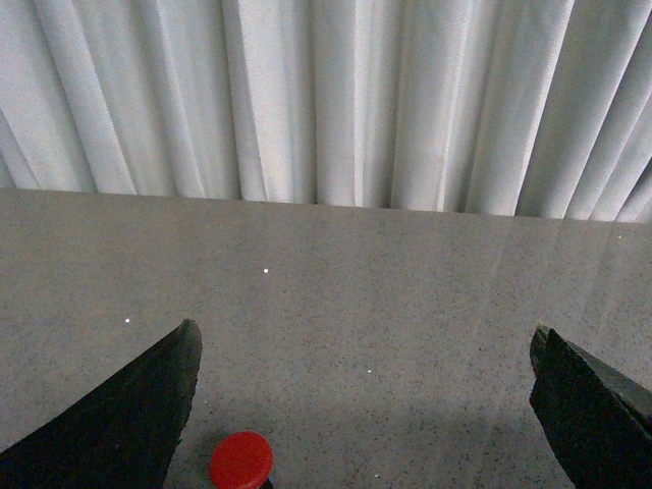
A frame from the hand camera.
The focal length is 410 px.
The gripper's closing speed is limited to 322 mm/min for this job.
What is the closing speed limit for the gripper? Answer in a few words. 322 mm/min
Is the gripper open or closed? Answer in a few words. The gripper is open.
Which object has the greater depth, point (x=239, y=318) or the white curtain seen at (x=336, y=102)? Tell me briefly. The more distant is the white curtain seen at (x=336, y=102).
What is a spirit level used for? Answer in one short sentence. It is used to check whether a surface is level or upright.
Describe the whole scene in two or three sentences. A speckled grey surface stretches back to a pale, pleated curtain. Near the bottom of the view is a round red-topped item with a black part beneath it. Dark gripper fingers appear at the lower left and lower right.
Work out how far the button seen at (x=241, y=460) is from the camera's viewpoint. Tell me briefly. Approximately 25.0 centimetres.
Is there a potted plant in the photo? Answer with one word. No
